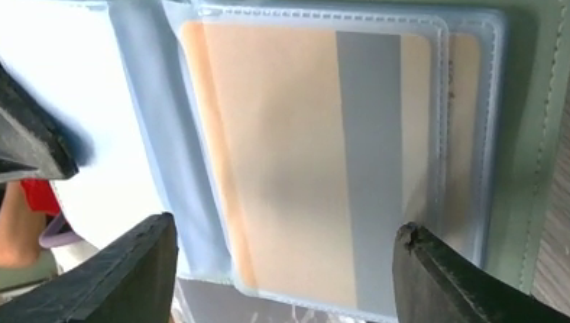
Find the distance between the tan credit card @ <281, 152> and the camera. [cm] 14.7 cm
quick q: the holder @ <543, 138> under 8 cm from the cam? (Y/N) N
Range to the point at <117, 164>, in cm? 17.1 cm
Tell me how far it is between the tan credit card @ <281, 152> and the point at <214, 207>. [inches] 1.2 in
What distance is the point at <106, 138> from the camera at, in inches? 6.6 in
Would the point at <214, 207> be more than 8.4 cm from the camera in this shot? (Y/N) Y
